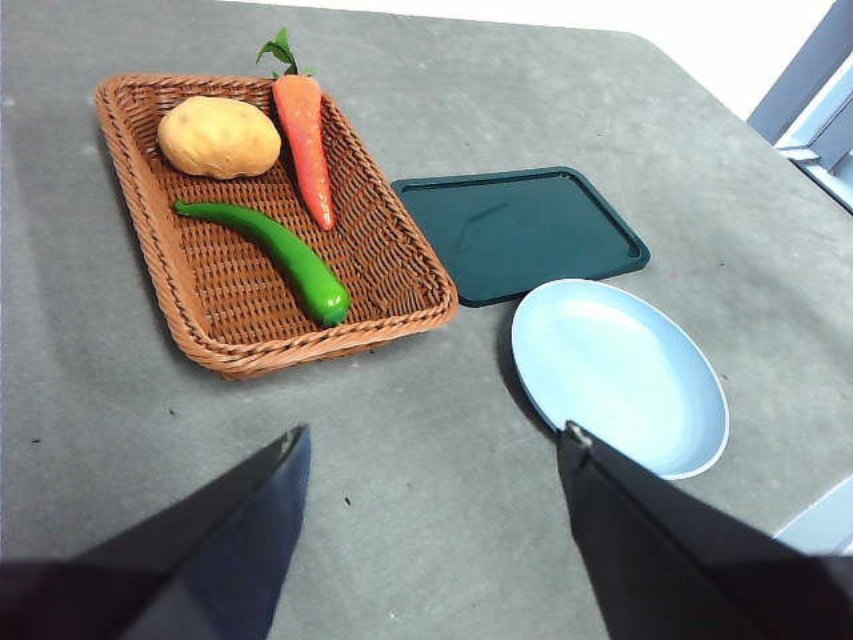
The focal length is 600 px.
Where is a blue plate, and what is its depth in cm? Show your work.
Pixel: (620, 375)
Opposite edges: (512, 327), (729, 421)
Apparent size = √((729 - 512)² + (421 - 327)²) = 236 px
True size ≈ 20.1 cm
Distance = focal length × true size / apparent size = 600 × 20.1 / 236 = 51.1 cm
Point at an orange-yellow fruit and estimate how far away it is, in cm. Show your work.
Pixel: (216, 135)
Opposite edges: (219, 98), (219, 179)
Apparent size = 179 - 98 = 81 px
True size ≈ 6.2 cm
Distance = focal length × true size / apparent size = 600 × 6.2 / 81 = 45.9 cm
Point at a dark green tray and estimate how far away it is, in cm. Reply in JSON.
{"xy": [519, 230], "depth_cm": 61.7}
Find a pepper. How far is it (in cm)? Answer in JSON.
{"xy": [275, 254], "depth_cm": 44.8}
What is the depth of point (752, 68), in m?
1.367
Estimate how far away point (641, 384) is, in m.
0.536
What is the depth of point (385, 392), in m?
0.440
